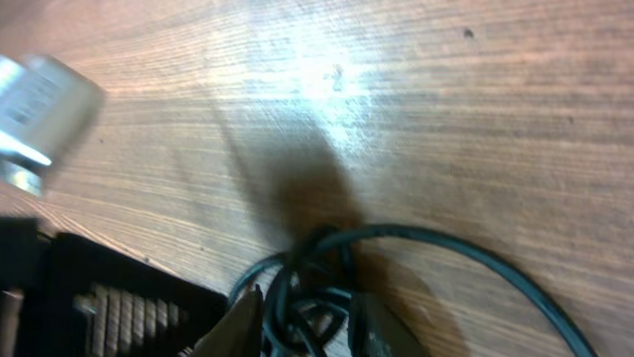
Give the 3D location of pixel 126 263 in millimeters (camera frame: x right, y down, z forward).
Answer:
(-73, 33, 133)

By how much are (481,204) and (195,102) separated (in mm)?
181

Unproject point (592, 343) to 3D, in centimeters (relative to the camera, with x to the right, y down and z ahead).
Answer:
(8.7, 5.2, 11.1)

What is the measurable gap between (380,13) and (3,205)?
1.909 feet

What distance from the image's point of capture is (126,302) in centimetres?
13.2

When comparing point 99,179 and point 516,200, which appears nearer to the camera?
point 516,200

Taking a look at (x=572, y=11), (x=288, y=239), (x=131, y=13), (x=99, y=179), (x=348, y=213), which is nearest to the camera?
(x=572, y=11)

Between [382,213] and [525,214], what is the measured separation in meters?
0.054

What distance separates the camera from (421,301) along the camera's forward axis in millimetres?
142

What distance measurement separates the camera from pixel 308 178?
0.575 feet

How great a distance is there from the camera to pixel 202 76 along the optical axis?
0.224 m

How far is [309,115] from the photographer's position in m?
0.175

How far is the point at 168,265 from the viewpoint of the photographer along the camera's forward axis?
0.245 metres

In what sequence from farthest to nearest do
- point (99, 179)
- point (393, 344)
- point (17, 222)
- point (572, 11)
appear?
point (99, 179)
point (572, 11)
point (17, 222)
point (393, 344)

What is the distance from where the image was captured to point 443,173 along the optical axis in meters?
0.138

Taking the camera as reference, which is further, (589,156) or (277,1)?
(277,1)

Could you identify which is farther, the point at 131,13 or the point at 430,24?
the point at 131,13

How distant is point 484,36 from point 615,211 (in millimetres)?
72

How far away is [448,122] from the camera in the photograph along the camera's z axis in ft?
0.449

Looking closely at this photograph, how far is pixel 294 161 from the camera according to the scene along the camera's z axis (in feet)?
0.593

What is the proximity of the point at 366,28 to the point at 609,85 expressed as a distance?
9.2 centimetres

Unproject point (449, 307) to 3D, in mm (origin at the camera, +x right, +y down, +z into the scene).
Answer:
(51, 50, 136)

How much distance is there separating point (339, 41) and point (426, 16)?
0.041m
